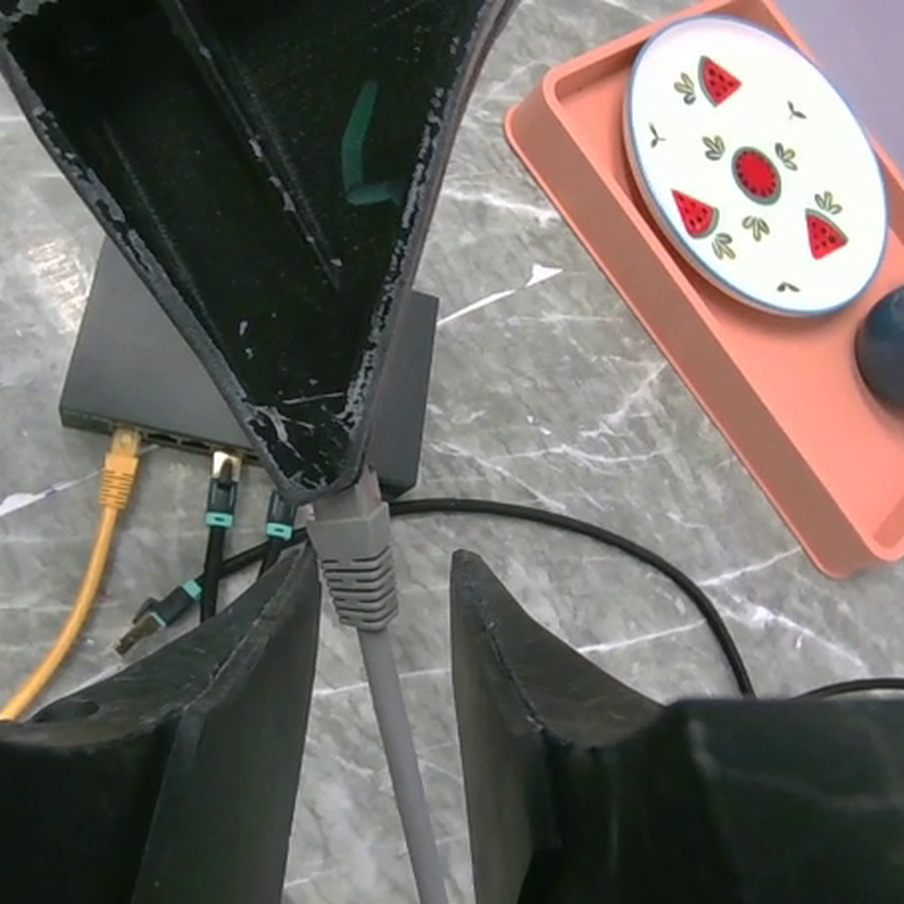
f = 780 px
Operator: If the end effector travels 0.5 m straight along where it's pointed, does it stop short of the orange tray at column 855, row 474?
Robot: Nope
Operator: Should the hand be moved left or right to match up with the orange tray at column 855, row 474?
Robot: right
